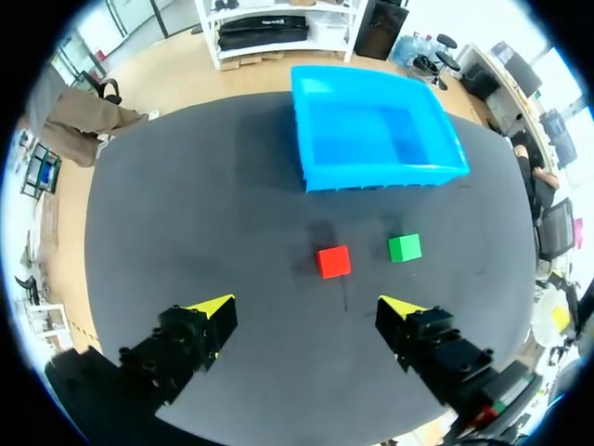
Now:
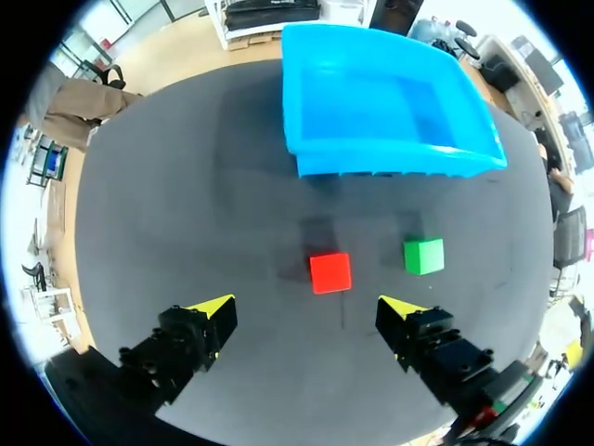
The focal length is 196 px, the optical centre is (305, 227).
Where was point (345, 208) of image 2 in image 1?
[342, 215]
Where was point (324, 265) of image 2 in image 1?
[329, 255]
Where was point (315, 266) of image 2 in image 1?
[322, 257]
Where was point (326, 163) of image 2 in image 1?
[328, 182]
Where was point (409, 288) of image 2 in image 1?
[396, 275]
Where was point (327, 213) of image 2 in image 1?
[328, 219]
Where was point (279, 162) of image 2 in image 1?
[287, 179]
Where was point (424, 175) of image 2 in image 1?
[402, 186]
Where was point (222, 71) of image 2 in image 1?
[234, 100]
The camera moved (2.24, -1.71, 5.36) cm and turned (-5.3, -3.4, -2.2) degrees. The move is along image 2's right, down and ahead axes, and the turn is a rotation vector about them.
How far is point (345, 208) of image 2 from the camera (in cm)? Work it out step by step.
Match in image 1: (342, 215)
Lens distortion: small
Corrected for the turn = (342, 215) rotated by (5.3, 3.4, 2.2) degrees = (355, 198)
Shift in x = 355 − 345 = 10 px
Pixels from centre = 355 − 305 = 50 px
Depth = (focal length × move right − pixels from centre × move ahead) / shift = (196 × 2.24 − 50 × 5.36) / 10 = (439.04 − 268) / 10 = 171.04 / 10 = 17.1 cm
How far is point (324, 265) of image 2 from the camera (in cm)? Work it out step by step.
Match in image 1: (329, 255)
Lens distortion: small
Corrected for the turn = (329, 255) rotated by (5.3, 3.4, 2.2) degrees = (340, 238)
Shift in y = 238 − 265 = -27 px
Pixels from centre = 238 − 227 = 11 px
Depth = (focal length × move down − pixels from centre × move ahead) / shift = (196 × (-1.71) − 11 × 5.36) / (-27) = (-335.16 − 58.96) / (-27) = -394.12 / (-27) = 14.6 cm
